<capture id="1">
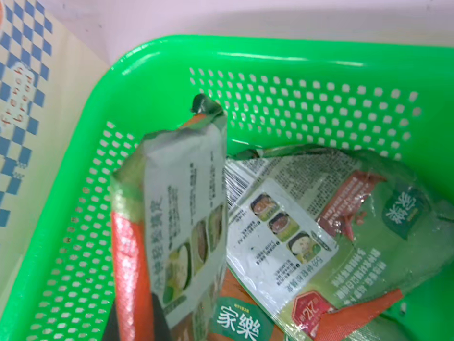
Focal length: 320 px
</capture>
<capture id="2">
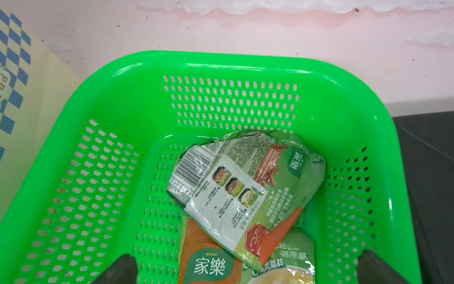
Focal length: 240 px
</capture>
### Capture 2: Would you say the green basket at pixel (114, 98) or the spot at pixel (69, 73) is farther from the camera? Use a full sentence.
Checking the green basket at pixel (114, 98) against the spot at pixel (69, 73), the farther from the camera turns out to be the spot at pixel (69, 73).

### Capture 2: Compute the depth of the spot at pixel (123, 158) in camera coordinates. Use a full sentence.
Looking through the camera, the spot at pixel (123, 158) is about 25.6 centimetres away.

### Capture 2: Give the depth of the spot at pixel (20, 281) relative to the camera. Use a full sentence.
The picture puts the spot at pixel (20, 281) at a depth of 17.4 centimetres.

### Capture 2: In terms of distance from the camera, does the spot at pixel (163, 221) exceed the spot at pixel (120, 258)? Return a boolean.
true

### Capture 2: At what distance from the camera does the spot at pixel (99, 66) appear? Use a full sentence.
Measured from the camera, the spot at pixel (99, 66) is 36.3 centimetres away.

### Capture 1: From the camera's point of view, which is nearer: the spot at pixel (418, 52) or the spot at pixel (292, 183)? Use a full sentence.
Of the spot at pixel (418, 52) and the spot at pixel (292, 183), the camera is closer to the spot at pixel (418, 52).

